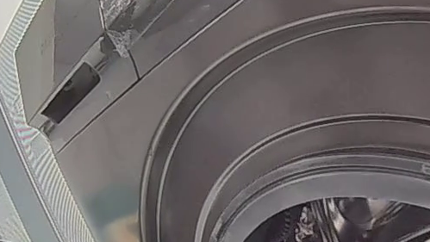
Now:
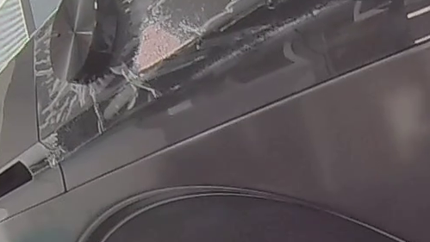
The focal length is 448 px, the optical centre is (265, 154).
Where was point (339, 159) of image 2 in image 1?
out of view
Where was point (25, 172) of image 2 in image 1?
[91, 74]
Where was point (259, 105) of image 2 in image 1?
out of view
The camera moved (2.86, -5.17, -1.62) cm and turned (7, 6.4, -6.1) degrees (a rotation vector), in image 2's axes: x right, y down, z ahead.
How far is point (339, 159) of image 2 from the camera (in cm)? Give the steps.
Same point in image 1: out of view, so can't triangulate
Depth by eye: about 18.0 cm
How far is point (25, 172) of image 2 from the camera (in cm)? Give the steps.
Same point in image 1: (91, 74)
Lens distortion: too large to triangulate
Depth by eye: about 33.3 cm
